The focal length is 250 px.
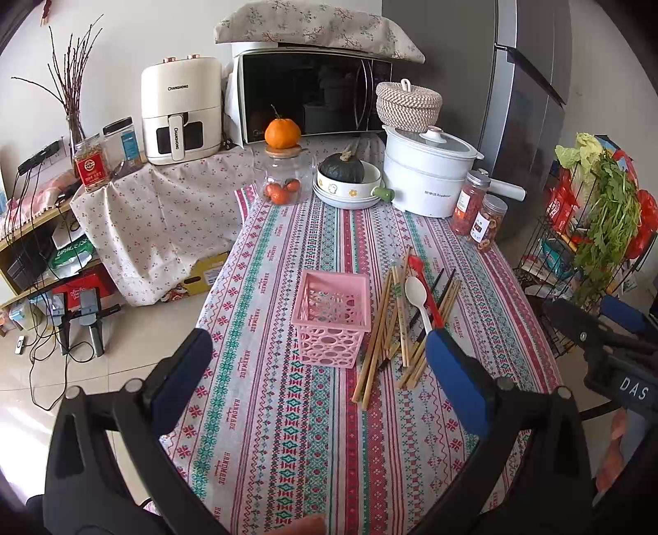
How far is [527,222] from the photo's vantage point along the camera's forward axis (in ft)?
3.508

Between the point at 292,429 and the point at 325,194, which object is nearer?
the point at 292,429

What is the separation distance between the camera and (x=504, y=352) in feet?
0.965

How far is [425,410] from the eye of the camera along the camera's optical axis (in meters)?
0.247

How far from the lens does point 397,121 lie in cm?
51.1

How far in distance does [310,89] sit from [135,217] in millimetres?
588

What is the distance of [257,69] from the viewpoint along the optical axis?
459 mm

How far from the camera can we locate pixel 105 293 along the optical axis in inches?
27.41

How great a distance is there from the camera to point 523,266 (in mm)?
513

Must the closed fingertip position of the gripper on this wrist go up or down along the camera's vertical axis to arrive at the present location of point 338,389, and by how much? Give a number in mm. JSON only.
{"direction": "down", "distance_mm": 122}

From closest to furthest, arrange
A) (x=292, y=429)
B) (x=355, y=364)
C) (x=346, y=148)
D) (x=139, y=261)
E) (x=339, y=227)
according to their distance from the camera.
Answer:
(x=292, y=429), (x=355, y=364), (x=339, y=227), (x=139, y=261), (x=346, y=148)

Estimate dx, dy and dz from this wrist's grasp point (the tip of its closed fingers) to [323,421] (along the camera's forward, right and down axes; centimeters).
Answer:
(11.3, 0.7, 14.8)

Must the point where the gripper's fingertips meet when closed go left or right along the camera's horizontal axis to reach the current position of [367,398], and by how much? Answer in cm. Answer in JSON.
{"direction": "right", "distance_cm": 5.8}

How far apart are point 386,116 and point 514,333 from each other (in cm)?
53.7

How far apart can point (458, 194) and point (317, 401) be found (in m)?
0.508

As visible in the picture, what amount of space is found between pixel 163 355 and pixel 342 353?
1.941ft

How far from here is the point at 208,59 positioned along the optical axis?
1.472ft

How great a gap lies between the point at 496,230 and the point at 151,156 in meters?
0.861

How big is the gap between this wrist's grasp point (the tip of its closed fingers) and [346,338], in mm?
128

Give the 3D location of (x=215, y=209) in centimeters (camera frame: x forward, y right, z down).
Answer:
(69.2, -30.0, -14.6)

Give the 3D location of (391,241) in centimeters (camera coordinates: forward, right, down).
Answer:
(49.1, 14.8, -3.5)

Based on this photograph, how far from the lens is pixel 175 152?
1.640ft

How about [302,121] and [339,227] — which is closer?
[339,227]

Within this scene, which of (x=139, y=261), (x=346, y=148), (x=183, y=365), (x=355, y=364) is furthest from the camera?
(x=346, y=148)

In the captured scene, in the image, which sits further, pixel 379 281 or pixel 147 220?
pixel 147 220

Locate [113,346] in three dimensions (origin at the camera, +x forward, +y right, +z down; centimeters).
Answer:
(57.5, -65.1, 27.9)

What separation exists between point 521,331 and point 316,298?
0.358 meters
